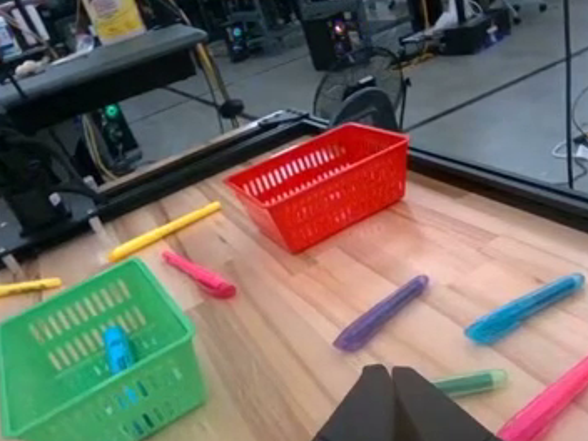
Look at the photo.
- To decrease the gap between the pink marker located at (530, 423) and the purple marker located at (354, 336) by moving only the pink marker located at (530, 423), do I sweep it left or right in the image?
- Left.
- Which direction should the purple marker located at (354, 336) be nudged, right or left, to bring it sideways toward the pink marker located at (530, 423) in the picture?
- Right.
